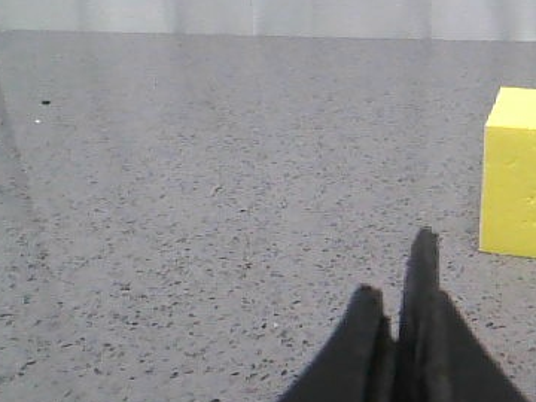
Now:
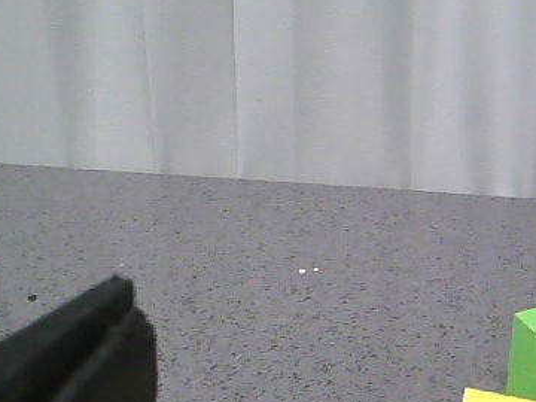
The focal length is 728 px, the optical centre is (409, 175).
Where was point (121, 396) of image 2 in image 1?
on the gripper
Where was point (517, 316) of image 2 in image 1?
out of view
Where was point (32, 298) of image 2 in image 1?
[45, 103]
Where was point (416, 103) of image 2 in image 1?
out of view
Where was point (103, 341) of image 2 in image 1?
on the gripper
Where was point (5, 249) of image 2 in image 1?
[18, 76]
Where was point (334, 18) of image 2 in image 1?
out of view
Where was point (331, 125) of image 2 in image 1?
out of view
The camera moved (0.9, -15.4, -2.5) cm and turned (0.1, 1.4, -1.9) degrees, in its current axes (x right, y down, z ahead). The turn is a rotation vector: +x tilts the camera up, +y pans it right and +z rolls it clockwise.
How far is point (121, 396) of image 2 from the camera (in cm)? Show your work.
In image 1: it moves with the camera, so can't triangulate
Depth by eye: about 8.8 cm
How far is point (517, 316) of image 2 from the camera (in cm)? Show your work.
In image 1: out of view, so can't triangulate
Depth by eye: about 45.3 cm
